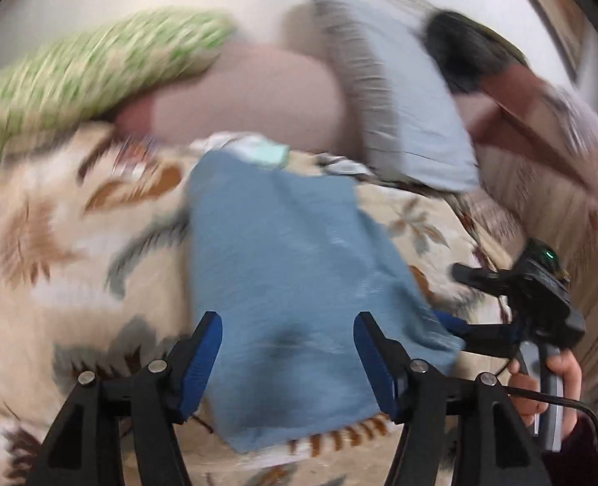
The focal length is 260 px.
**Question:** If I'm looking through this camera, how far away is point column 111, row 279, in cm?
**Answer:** ~21 cm

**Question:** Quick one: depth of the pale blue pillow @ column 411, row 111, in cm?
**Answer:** ~43 cm

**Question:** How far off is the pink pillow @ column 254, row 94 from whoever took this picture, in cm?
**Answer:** ~42 cm

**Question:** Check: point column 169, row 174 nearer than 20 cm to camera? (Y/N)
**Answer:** N

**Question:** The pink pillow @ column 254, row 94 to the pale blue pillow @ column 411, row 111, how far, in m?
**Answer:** ~0.31 m

